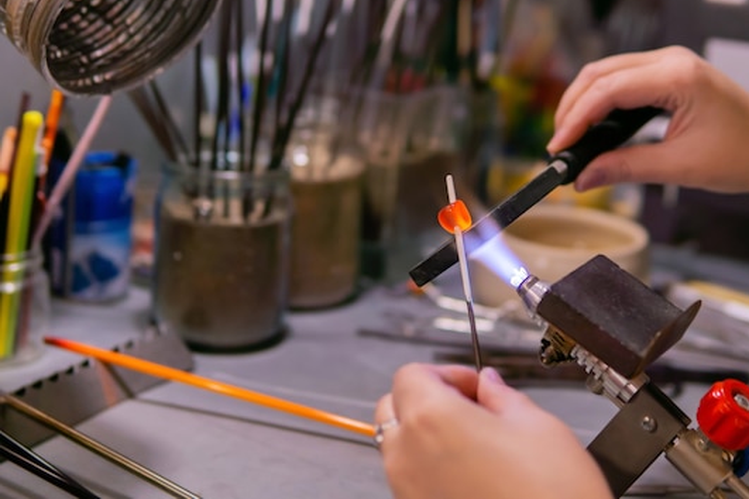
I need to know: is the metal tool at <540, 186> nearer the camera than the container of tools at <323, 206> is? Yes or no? Yes
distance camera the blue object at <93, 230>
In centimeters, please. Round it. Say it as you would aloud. One hundred twelve centimetres
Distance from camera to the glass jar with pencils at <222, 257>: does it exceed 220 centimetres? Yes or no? No
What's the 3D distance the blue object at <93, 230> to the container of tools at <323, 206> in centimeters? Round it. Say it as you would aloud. Sixteen centimetres
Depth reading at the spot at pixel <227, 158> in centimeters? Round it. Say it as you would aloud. One hundred eleven centimetres
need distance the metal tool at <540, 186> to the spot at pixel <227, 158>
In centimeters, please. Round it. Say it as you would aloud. Twenty-seven centimetres
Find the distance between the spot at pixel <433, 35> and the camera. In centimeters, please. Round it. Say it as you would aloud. One hundred twenty-eight centimetres
